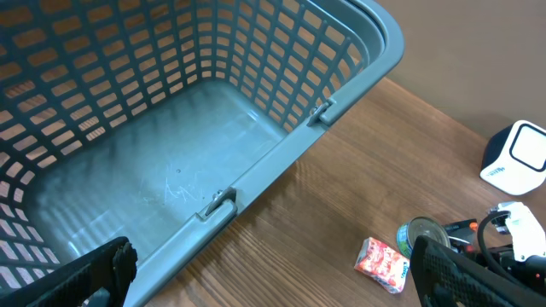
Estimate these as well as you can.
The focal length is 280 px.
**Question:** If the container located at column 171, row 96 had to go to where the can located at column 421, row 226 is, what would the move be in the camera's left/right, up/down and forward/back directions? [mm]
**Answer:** 417 mm to the right; 217 mm down; 23 mm back.

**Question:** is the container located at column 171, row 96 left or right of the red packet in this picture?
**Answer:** Left.

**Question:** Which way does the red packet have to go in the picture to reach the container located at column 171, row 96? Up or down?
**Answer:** Up.

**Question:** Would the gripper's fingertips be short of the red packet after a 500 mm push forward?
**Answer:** No.

